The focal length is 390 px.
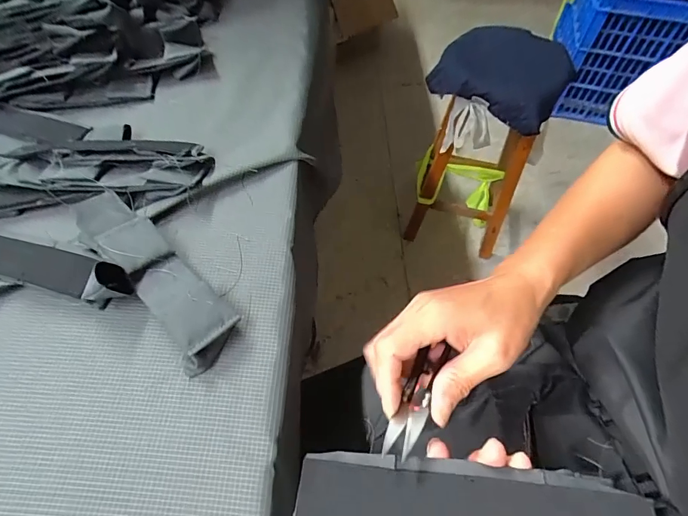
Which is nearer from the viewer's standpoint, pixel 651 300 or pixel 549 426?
pixel 651 300

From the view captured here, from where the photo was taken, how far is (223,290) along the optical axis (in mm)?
338

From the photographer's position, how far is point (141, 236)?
35.0 centimetres

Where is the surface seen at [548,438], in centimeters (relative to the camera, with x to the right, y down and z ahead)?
(14.9, 13.1, 28.3)

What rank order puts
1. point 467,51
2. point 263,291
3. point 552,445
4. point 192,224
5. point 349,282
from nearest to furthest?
point 552,445 < point 263,291 < point 192,224 < point 467,51 < point 349,282

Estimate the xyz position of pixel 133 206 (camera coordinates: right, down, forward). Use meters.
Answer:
(-0.214, -0.052, 0.396)

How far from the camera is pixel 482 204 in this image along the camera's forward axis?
4.286 ft

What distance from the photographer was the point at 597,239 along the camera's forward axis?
11.39 inches

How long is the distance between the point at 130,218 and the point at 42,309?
0.342 feet

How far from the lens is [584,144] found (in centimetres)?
147.5

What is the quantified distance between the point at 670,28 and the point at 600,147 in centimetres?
41.1

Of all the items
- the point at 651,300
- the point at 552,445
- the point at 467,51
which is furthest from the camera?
the point at 467,51

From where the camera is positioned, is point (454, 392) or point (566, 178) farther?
point (566, 178)

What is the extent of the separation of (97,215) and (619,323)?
43.2 cm

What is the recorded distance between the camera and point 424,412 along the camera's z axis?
226 millimetres

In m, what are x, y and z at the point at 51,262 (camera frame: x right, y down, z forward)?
(-0.258, 0.004, 0.344)

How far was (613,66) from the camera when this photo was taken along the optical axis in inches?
57.20

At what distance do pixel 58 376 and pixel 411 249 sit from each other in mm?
1168

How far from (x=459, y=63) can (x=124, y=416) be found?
35.07 inches

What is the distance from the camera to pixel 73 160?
0.400 metres

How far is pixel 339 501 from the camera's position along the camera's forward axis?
209mm

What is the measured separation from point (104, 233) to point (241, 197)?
0.128m
